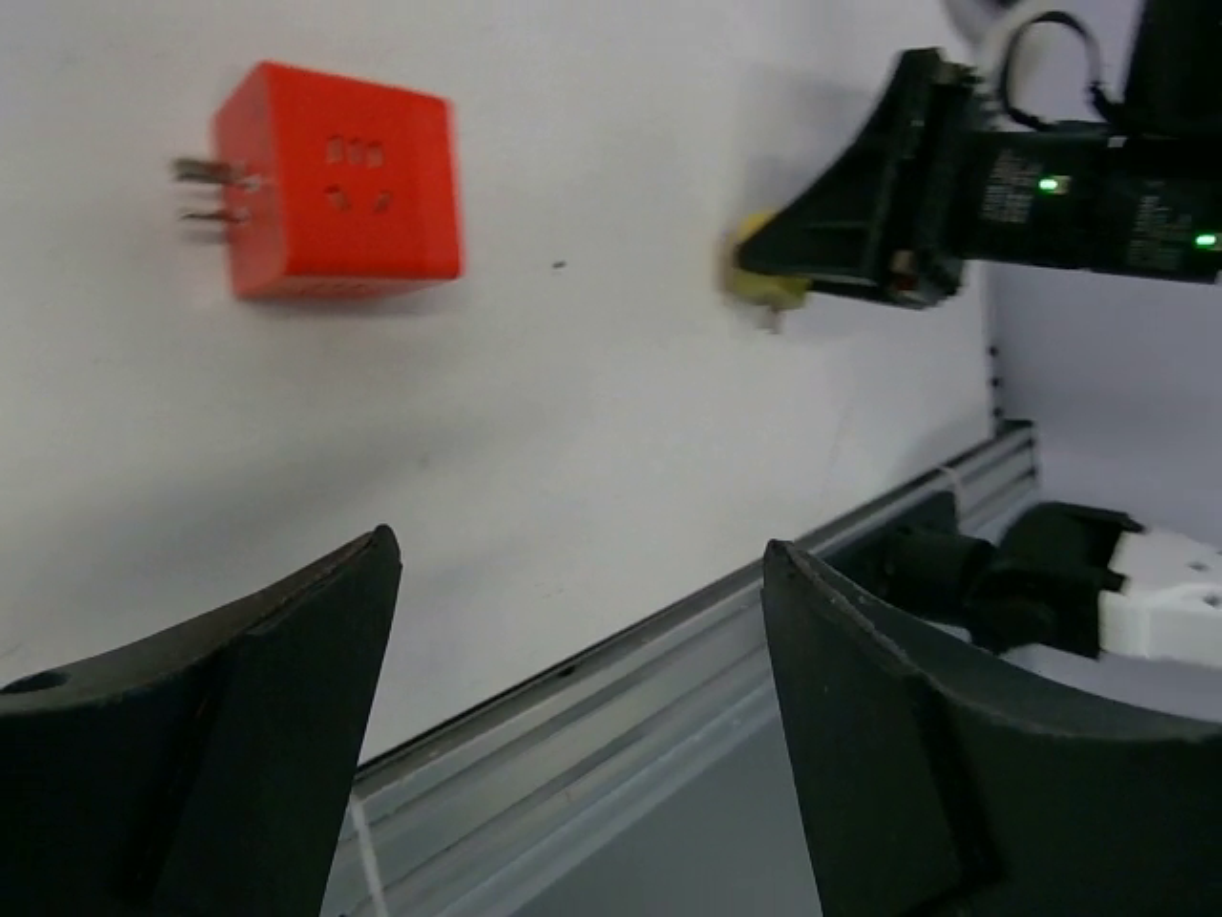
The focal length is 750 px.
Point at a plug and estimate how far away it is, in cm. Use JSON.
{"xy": [333, 170], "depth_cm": 21.7}
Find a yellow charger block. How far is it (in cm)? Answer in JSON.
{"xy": [783, 295], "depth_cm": 42.0}
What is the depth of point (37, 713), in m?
0.059
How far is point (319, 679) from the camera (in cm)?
11.1
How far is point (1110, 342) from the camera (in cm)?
65.3
